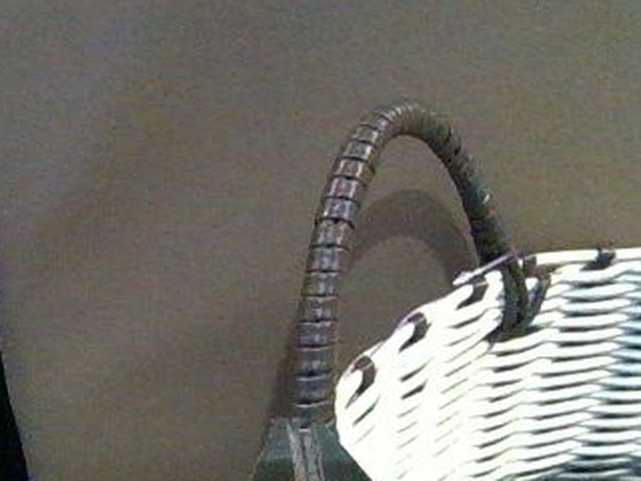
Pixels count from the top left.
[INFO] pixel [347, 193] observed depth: 22.0 centimeters.
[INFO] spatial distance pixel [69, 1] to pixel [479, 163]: 16.7 centimeters.
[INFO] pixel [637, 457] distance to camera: 39.4 centimeters.
